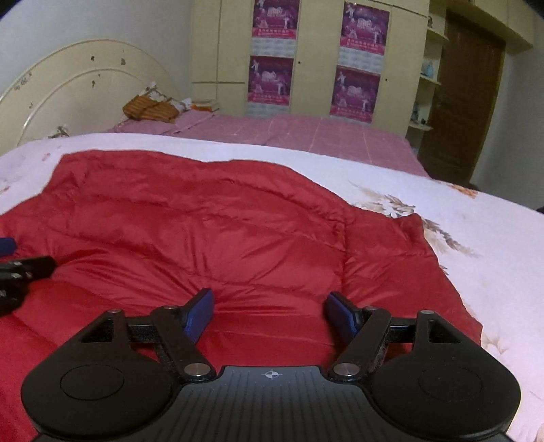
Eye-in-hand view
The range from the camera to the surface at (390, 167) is 109.5 centimeters.
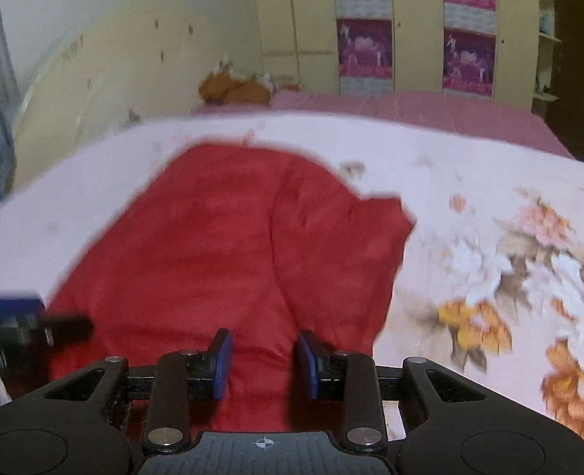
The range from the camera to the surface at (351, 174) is 39.9 centimeters.
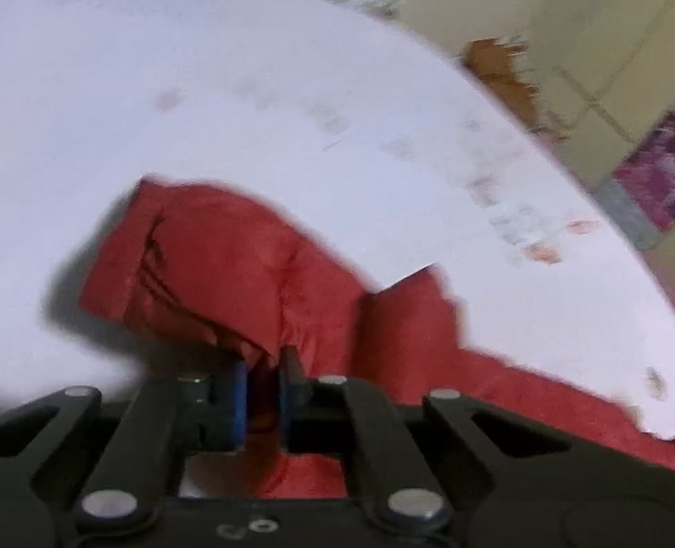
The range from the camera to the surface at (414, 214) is 34.9 centimeters.
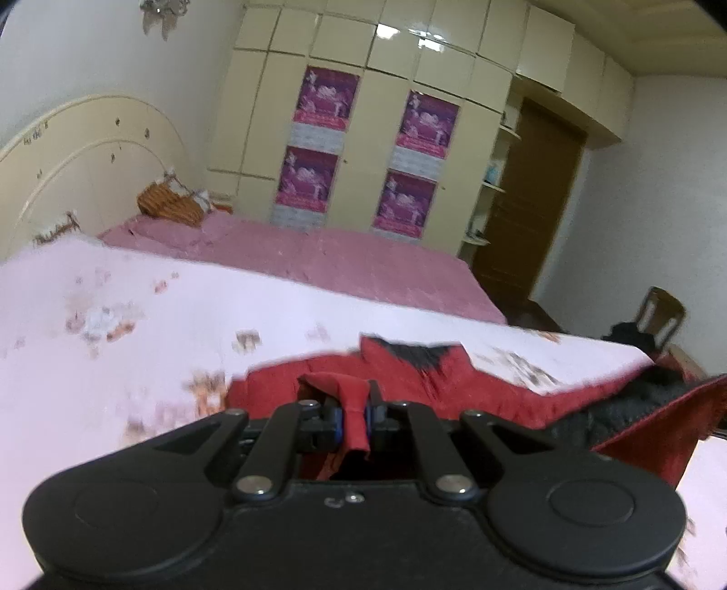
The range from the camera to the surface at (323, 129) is 210.5 centimeters.
